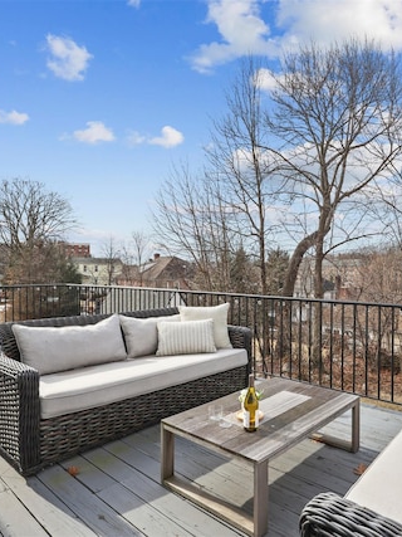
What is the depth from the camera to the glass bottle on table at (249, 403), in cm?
200.0
